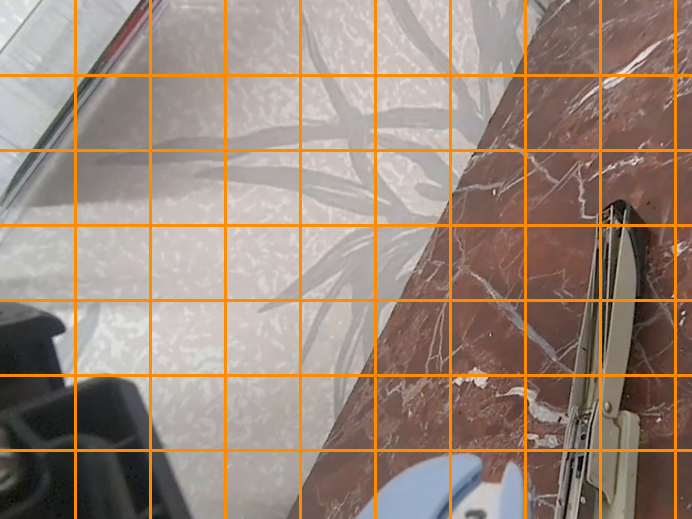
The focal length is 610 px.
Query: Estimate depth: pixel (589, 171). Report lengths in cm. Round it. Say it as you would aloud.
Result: Forty-eight centimetres
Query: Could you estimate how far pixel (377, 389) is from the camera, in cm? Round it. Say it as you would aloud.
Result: Sixty-one centimetres
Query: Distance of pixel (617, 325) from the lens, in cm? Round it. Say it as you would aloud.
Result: Thirty-three centimetres
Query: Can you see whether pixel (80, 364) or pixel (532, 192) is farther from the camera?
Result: Pixel (80, 364)
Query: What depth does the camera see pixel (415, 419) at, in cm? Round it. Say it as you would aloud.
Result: Fifty-two centimetres
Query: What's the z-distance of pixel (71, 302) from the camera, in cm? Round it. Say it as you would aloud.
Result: Sixty-six centimetres
